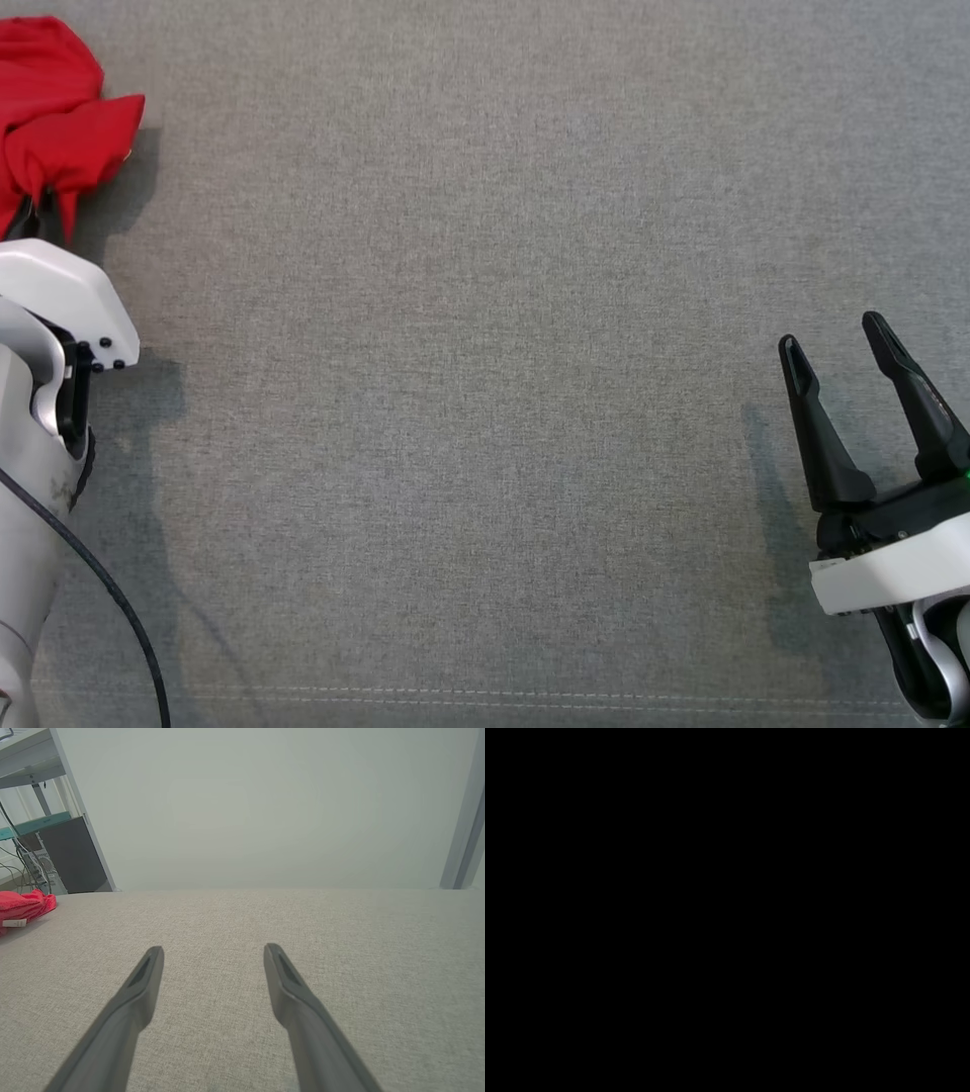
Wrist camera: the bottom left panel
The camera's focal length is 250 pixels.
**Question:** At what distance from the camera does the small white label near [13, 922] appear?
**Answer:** 13.5 inches from the camera.

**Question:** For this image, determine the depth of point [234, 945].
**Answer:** That's 10.1 inches.

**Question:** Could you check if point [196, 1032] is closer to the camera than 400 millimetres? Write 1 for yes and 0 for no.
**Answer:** 1

